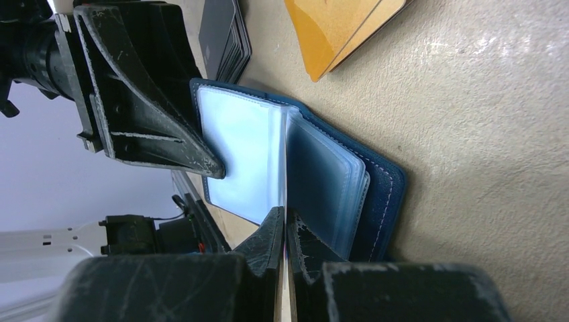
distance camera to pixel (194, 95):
17.9 cm.
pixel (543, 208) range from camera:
7.1 cm.
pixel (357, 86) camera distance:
11.9 cm.
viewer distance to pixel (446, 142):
9.0 cm.
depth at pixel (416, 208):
10.5 cm.
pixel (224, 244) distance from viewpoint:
39.7 cm.
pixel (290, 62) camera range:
16.1 cm.
